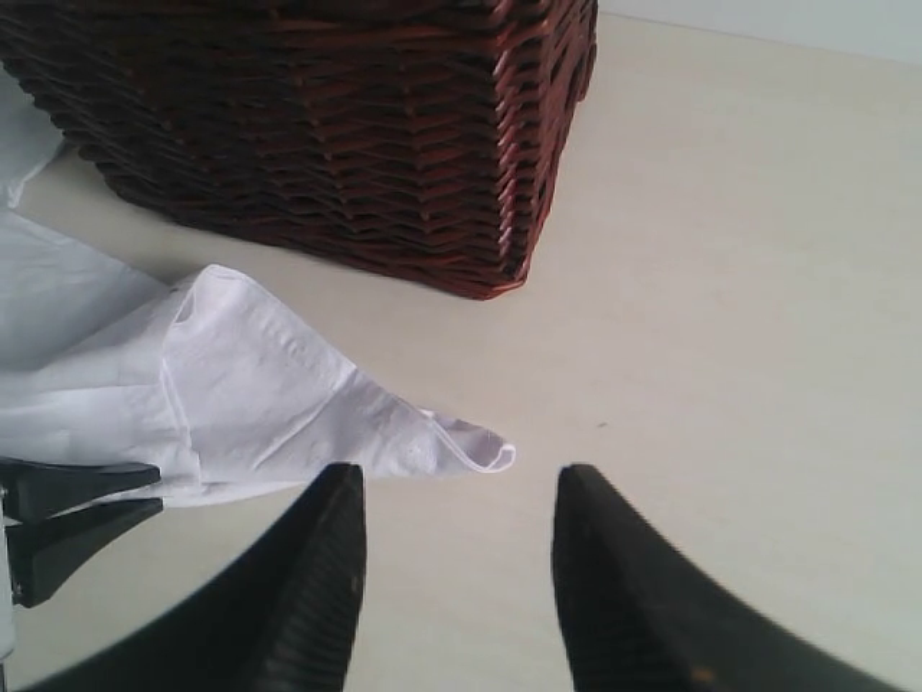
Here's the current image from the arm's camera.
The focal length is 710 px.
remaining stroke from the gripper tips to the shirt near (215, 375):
28.3 centimeters
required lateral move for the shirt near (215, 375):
Left
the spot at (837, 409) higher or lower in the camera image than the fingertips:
Higher
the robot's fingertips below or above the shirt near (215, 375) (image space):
Below
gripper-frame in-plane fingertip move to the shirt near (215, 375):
Left 14.1 centimeters; down 10.5 centimeters
